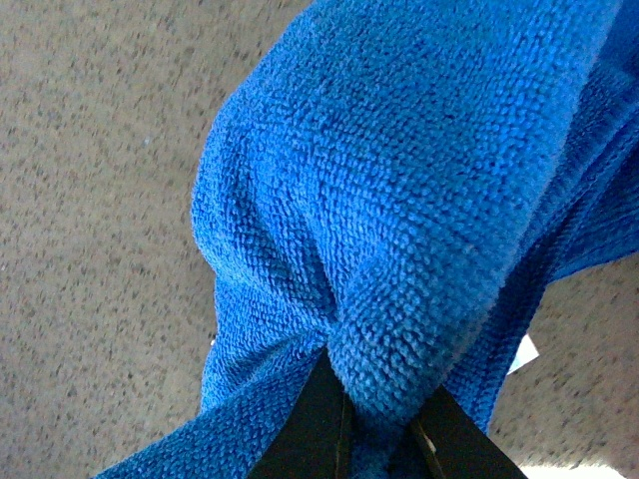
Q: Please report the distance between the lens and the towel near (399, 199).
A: 6.7 centimetres.
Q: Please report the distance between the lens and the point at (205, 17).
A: 18.2 centimetres.
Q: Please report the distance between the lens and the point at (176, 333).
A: 18.6 centimetres.
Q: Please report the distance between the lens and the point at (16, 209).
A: 20.8 centimetres.
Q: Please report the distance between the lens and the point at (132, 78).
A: 19.1 centimetres.
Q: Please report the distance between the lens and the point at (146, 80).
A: 19.0 centimetres.
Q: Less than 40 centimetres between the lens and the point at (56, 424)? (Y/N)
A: Y.
